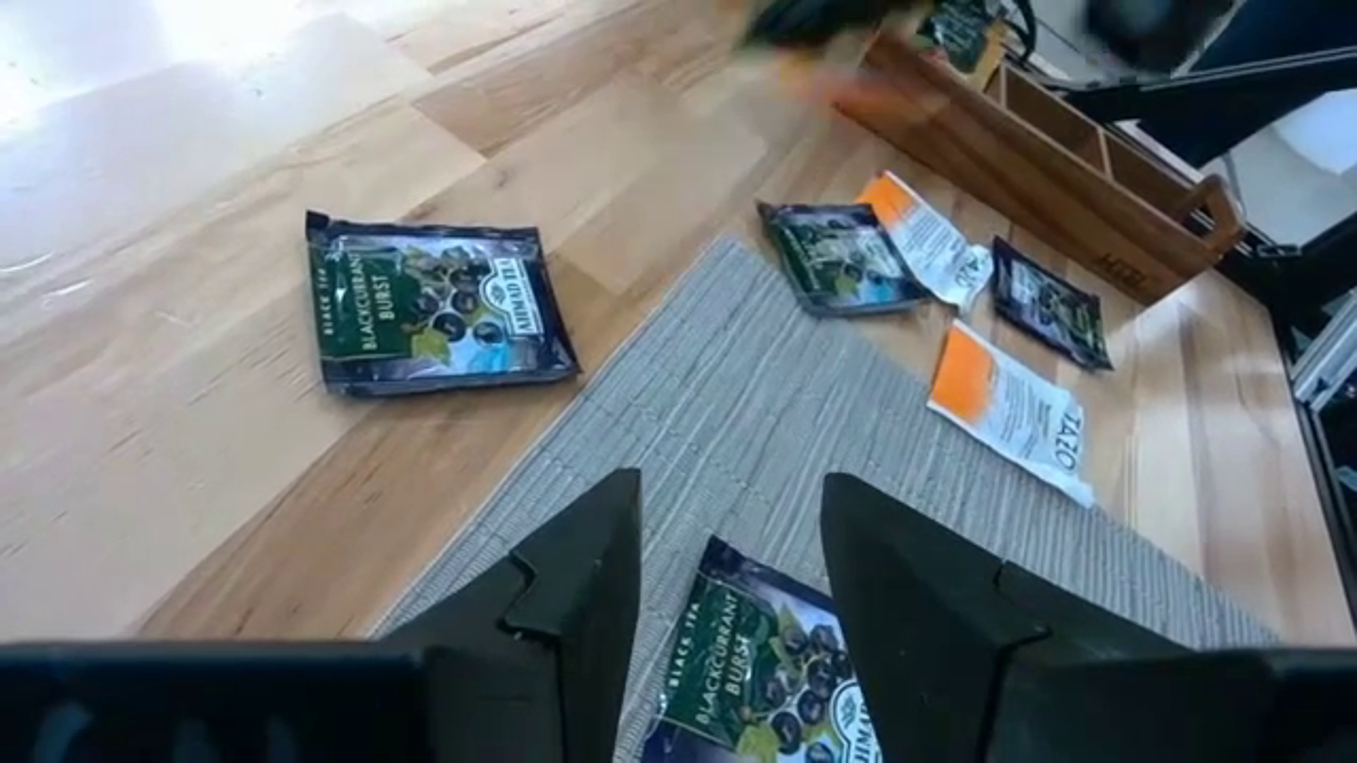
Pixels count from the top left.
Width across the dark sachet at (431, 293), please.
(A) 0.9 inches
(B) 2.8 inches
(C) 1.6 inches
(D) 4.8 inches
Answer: (B) 2.8 inches
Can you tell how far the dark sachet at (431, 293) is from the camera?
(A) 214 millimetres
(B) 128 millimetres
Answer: (A) 214 millimetres
